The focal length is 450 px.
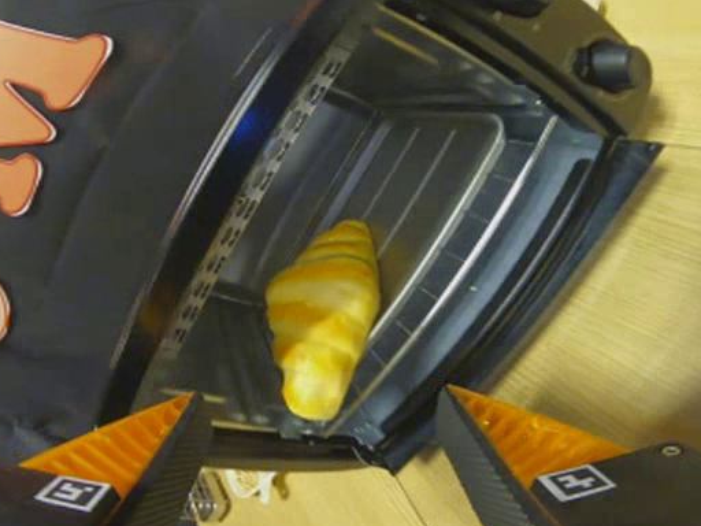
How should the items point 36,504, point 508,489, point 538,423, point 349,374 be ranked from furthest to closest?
point 349,374
point 538,423
point 508,489
point 36,504

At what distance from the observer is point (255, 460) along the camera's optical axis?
243mm

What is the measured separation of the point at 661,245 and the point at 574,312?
67mm

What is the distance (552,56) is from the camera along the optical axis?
0.157 m

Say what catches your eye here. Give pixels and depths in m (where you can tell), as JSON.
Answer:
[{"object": "black toaster oven", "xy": [389, 188]}, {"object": "wire rack", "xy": [444, 200]}, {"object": "golden croissant", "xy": [322, 317], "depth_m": 0.244}]

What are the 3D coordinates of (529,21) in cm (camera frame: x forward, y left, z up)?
(15.0, -7.7, 11.4)

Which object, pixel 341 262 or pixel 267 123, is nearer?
pixel 267 123

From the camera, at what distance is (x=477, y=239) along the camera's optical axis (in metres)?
0.235

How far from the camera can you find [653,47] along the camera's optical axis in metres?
0.216

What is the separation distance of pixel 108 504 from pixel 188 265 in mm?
104

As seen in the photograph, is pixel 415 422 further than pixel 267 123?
Yes

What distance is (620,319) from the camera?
204 millimetres

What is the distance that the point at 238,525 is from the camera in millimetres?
481

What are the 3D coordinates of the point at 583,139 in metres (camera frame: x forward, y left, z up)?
(0.191, -0.116, 0.068)

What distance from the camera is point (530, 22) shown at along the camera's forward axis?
0.151 metres

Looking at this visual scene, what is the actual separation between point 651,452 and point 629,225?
176 millimetres

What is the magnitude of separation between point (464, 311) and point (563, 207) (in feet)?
0.269

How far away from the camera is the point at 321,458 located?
260mm
